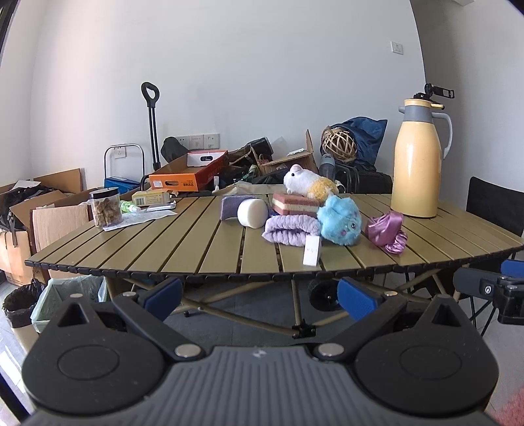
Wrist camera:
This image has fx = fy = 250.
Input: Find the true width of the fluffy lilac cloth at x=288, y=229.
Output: About 0.050 m.
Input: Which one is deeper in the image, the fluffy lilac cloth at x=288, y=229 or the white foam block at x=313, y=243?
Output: The fluffy lilac cloth.
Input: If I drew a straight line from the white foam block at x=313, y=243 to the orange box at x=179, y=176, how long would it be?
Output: About 0.672 m.
